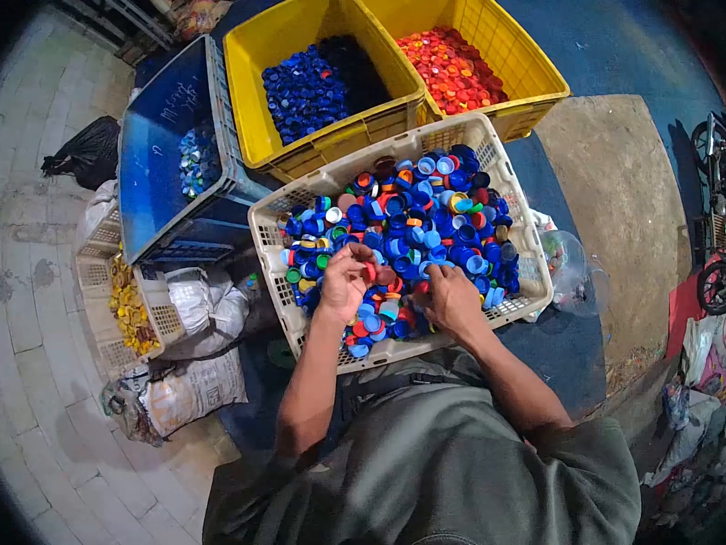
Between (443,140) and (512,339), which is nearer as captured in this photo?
(443,140)

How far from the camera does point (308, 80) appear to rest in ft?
2.413

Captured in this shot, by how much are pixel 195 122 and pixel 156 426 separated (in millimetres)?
1321

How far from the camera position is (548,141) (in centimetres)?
117.7

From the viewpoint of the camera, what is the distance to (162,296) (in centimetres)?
69.1

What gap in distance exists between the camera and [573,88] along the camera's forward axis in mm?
1100

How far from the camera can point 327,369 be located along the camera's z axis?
394mm

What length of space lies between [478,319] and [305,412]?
11.36 inches

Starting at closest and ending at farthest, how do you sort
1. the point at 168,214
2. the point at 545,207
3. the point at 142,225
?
the point at 142,225 → the point at 168,214 → the point at 545,207

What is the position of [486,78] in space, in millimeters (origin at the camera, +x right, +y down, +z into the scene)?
(441, -716, 766)

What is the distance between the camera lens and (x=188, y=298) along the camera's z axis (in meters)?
0.781

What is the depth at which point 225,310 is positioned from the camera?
1042 millimetres

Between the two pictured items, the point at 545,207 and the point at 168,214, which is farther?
the point at 545,207

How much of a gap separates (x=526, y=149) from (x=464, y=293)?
125.3cm

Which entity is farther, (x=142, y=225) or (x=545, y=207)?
(x=545, y=207)

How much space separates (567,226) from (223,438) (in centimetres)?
236.3

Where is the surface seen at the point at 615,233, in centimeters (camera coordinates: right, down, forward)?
(146.2, -23.2, 110.8)

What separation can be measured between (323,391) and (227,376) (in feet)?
3.873

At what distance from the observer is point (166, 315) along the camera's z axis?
26.13 inches

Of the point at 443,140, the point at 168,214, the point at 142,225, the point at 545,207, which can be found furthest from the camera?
the point at 545,207

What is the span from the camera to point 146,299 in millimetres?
585

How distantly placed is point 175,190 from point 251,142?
44.5 cm

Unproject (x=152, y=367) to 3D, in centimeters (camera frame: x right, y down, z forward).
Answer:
(-99.0, 43.7, 96.6)
